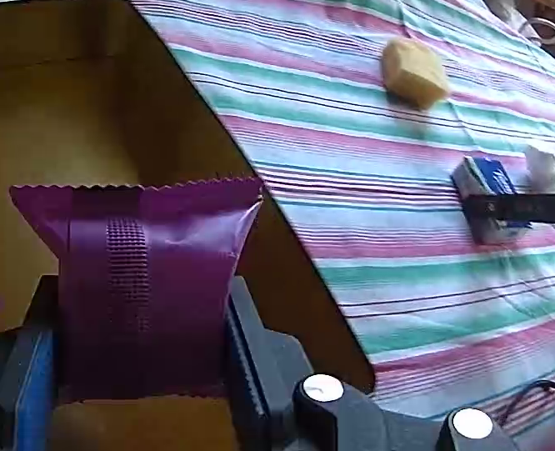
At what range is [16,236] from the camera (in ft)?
0.773

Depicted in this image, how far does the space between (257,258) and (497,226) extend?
0.263 m

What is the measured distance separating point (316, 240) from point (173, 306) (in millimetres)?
226

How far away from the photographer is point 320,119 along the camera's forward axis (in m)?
0.400

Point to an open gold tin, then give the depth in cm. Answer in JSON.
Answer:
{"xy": [19, 106], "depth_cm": 28.0}

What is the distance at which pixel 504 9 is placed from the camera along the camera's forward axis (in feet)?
3.803

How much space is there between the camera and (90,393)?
9.9cm

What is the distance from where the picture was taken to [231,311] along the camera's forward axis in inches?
4.15

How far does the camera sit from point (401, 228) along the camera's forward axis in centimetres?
36.6

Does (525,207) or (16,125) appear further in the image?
(525,207)

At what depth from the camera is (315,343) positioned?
23.8 cm

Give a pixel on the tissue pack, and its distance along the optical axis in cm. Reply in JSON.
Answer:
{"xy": [484, 177], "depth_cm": 41.2}

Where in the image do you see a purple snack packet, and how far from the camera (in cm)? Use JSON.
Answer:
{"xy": [144, 239], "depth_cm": 10.1}

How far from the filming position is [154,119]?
30.6 centimetres

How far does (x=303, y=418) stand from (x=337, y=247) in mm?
250

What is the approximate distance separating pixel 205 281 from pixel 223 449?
0.503 feet

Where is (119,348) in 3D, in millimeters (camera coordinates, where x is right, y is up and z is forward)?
(-31, -26, 99)

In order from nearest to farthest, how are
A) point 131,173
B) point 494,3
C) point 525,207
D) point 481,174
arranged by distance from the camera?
point 131,173 < point 525,207 < point 481,174 < point 494,3

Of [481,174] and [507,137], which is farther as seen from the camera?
[507,137]

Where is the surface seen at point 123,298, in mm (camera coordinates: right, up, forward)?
(-30, -15, 98)
